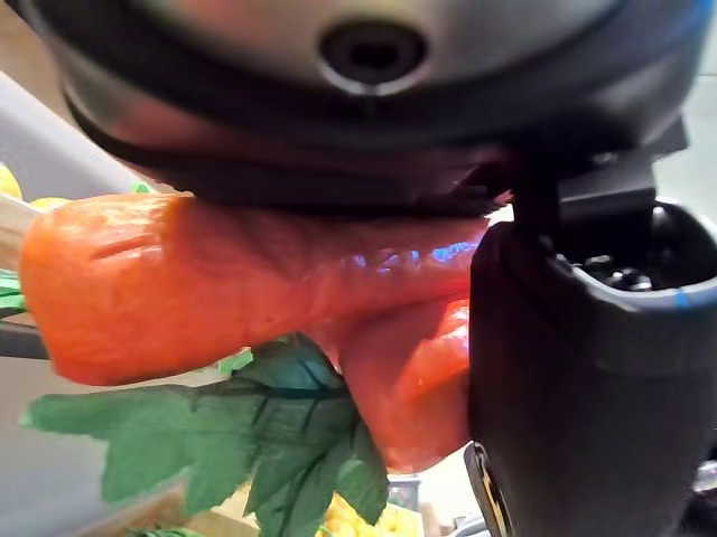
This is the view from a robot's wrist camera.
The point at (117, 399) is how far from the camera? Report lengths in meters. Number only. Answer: 0.087
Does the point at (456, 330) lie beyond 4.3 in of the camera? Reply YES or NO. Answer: NO
